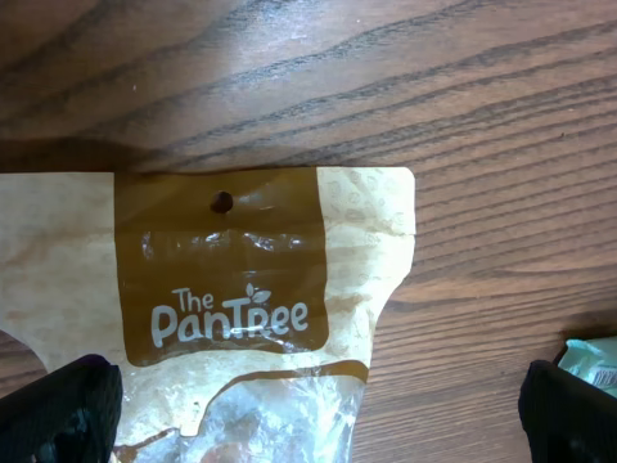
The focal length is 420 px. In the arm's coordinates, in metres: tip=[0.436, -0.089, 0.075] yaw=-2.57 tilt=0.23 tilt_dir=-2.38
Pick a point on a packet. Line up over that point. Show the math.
Packet: pixel (217, 277)
Going straight down, the gripper lands at: (274, 269)
Error right in the picture: about -0.018 m
Error up in the picture: about 0.000 m
Picture right, in the arm's axes = (cos(yaw), sin(yaw)) = (cos(-2.57), sin(-2.57)) = (-0.841, -0.541)
Picture up, in the arm's axes = (-sin(yaw), cos(yaw)) = (0.541, -0.841)
Move = error right * picture right + error up * picture up = -0.018 * (-0.841, -0.541) + 0.000 * (0.541, -0.841) = (0.015, 0.010) m
Goal = tip + move = (0.436, -0.089) + (0.015, 0.010) = (0.451, -0.079) m
Length of the move = sqrt(0.015^2 + 0.010^2) = 0.018 m
Lined up before the move (within 0.02 m)? 0.018 < 0.02, so yes
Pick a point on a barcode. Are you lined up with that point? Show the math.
Barcode: pixel (609, 378)
Going straight down, the gripper lands at: (274, 269)
Error right in the picture: about 0.190 m
Error up in the picture: about -0.098 m
Picture right, in the arm's axes = (cos(yaw), sin(yaw)) = (cos(-2.57), sin(-2.57)) = (-0.841, -0.541)
Picture up, in the arm's axes = (-sin(yaw), cos(yaw)) = (0.541, -0.841)
Move = error right * picture right + error up * picture up = 0.190 * (-0.841, -0.541) + (-0.098) * (0.541, -0.841) = (-0.213, -0.020) m
Goal = tip + move = (0.436, -0.089) + (-0.213, -0.020) = (0.223, -0.109) m
Length of the move = sqrt((-0.213)^2 + (-0.020)^2) = 0.214 m
Lined up (within 0.02 m)? 0.214 >= 0.02, so no
